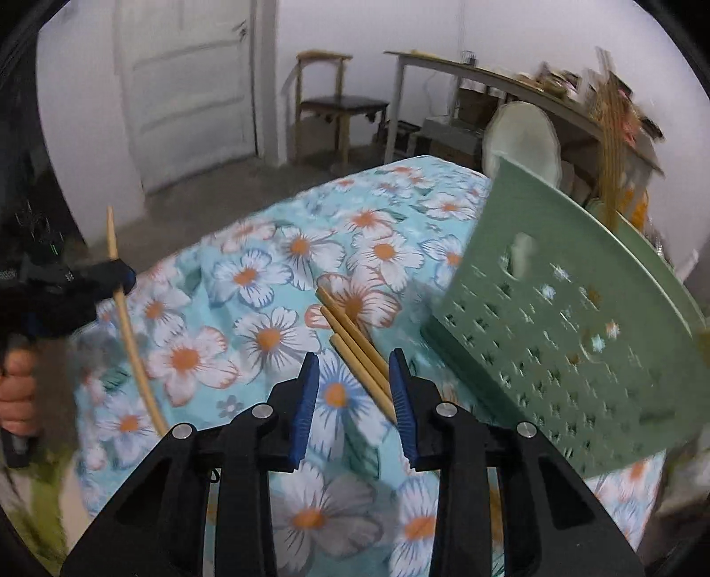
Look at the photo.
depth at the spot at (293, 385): 9.1 cm.
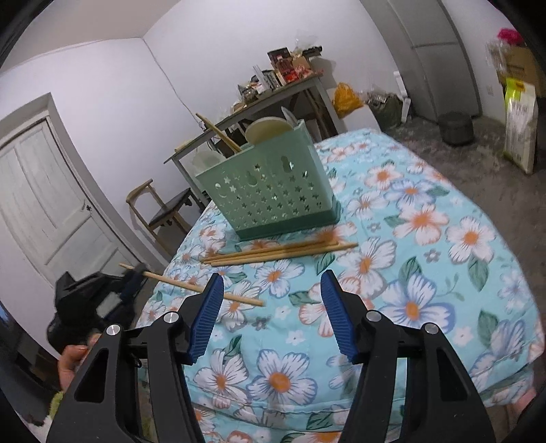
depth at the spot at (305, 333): 17.3 cm.
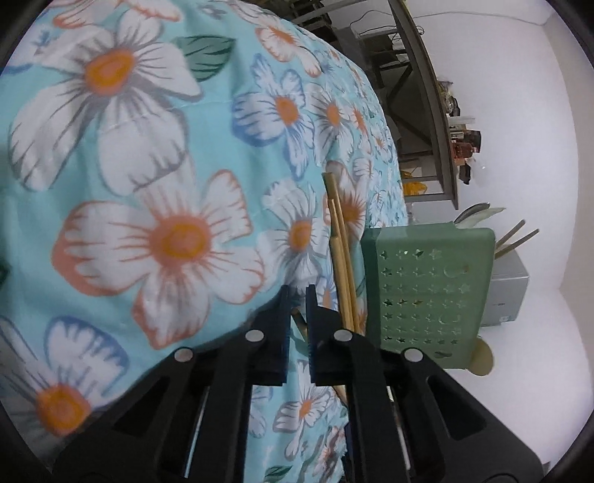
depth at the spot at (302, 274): 11.8 cm.
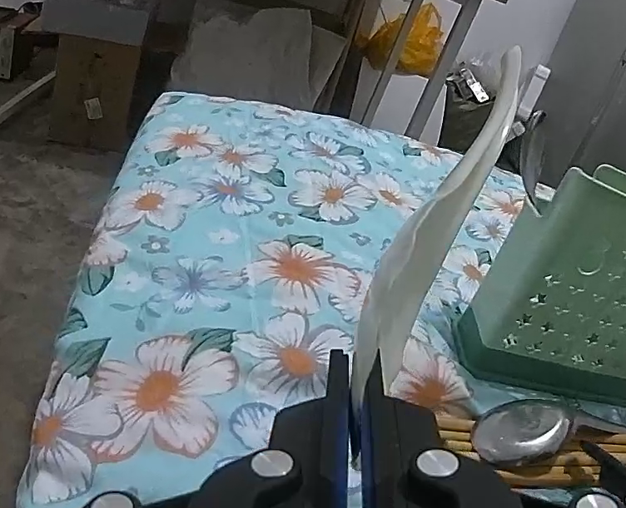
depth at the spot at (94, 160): 126.7 cm.
